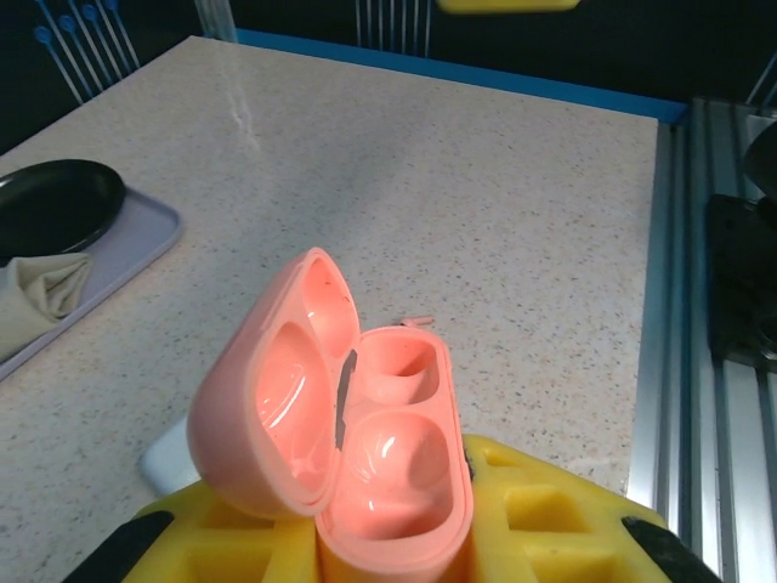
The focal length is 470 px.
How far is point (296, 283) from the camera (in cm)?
8.2
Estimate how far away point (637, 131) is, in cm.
55.3
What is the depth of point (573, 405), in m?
0.33
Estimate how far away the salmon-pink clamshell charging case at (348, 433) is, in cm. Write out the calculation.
True span ≈ 4.0 cm
Opposite edges: (228, 343), (469, 524)
Apparent span = √((469 - 228)² + (524 - 343)²) = 301 px
Distance = focal length × true span / apparent span = 470 × 4.0 / 301 = 6.2 cm
